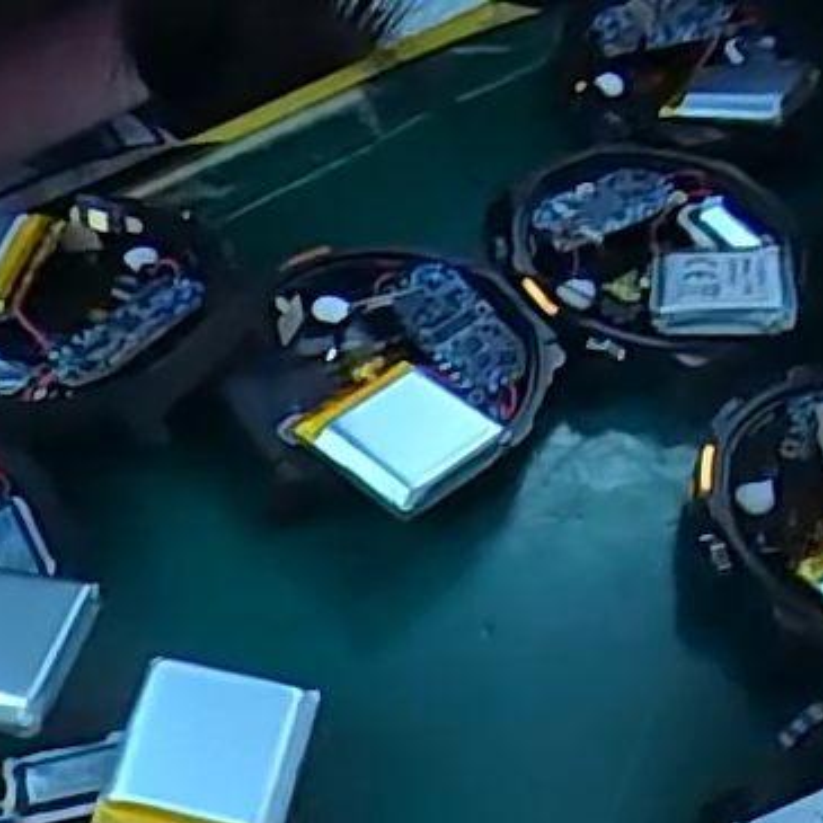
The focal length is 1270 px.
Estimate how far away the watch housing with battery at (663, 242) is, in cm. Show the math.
Edges: (485, 228), (802, 275)
Actual size ≈ 5.3 cm
Size in pixels = √((802 - 485)² + (275 - 228)²) = 320 px
Depth = focal length × actual size / size in pixels = 1270 × 5.3 / 320 = 21.0 cm
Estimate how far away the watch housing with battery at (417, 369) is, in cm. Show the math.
Edges: (284, 354), (565, 354)
Actual size ≈ 4.2 cm
Size in pixels = 565 - 284 = 281 px
Depth = focal length × actual size / size in pixels = 1270 × 4.2 / 281 = 19.0 cm
